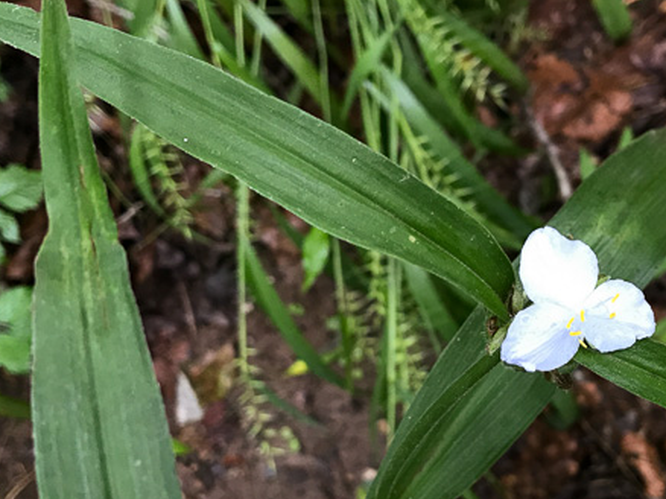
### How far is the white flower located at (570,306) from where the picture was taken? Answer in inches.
Somewhere near 6 inches.

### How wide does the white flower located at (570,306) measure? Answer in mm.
I'd estimate 26 millimetres.

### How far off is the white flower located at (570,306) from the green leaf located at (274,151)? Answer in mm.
That's roughly 74 millimetres.

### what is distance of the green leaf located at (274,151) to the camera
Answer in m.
The green leaf located at (274,151) sits about 0.18 metres away.

